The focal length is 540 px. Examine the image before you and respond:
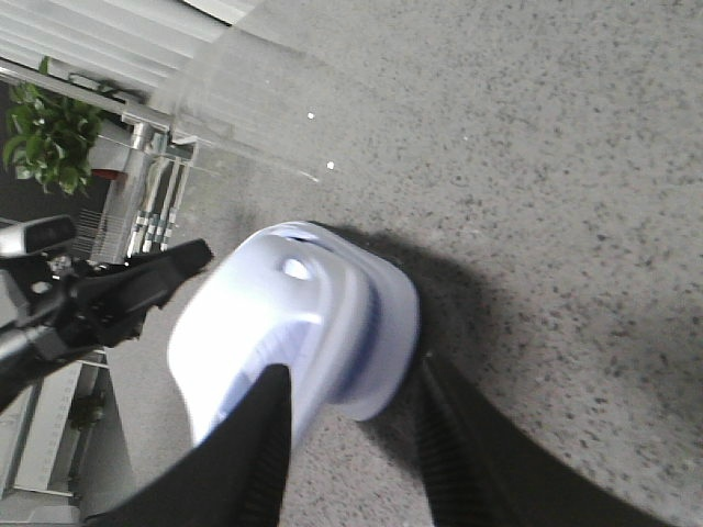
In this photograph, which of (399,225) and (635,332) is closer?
(635,332)

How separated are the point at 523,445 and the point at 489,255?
0.566ft

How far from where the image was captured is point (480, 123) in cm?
27.5

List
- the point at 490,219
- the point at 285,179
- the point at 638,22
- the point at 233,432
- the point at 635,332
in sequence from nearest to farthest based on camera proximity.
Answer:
the point at 233,432
the point at 635,332
the point at 638,22
the point at 490,219
the point at 285,179

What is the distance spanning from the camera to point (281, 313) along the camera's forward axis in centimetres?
22.4

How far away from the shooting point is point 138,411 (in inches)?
29.16

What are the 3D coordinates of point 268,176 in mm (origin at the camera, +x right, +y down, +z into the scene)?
(-86, -75, 529)

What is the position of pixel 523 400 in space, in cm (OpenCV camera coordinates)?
(6.5, 5.7, 21.0)

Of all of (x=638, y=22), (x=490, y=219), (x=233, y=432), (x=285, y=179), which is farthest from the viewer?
(x=285, y=179)

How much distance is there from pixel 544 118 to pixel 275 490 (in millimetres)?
202

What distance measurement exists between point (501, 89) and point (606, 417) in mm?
161

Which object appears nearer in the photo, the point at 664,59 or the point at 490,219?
the point at 664,59

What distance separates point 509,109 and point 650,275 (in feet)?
0.368

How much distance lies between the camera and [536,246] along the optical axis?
0.224 metres

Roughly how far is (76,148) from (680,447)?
1.719 meters

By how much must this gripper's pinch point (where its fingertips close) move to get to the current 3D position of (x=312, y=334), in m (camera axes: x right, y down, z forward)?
(-0.018, 0.000, 0.094)

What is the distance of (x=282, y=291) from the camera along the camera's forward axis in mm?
232

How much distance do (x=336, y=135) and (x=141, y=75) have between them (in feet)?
3.977

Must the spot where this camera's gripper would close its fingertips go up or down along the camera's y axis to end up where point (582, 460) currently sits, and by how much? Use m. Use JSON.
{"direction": "down", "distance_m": 0.039}

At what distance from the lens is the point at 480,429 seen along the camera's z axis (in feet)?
0.271

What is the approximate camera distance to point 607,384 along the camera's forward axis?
0.183 metres

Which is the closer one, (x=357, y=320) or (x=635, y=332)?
(x=635, y=332)

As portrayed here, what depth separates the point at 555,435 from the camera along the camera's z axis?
195 mm

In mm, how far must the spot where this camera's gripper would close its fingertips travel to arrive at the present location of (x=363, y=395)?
147

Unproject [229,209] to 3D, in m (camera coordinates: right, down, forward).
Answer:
(-0.145, -0.049, 0.615)

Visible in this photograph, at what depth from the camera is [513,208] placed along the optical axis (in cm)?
24.0

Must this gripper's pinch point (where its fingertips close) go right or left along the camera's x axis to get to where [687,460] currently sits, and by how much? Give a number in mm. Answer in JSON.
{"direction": "right", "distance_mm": 95}
